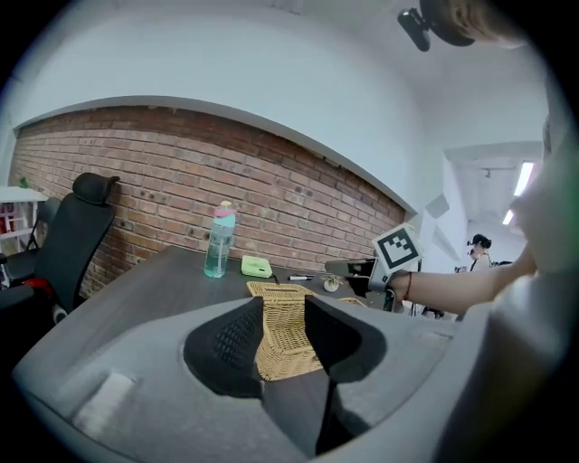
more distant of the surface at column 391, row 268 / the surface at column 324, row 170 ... surface at column 324, row 170
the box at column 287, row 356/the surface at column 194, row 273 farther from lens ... surface at column 194, row 273
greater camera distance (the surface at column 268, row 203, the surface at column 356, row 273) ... surface at column 268, row 203
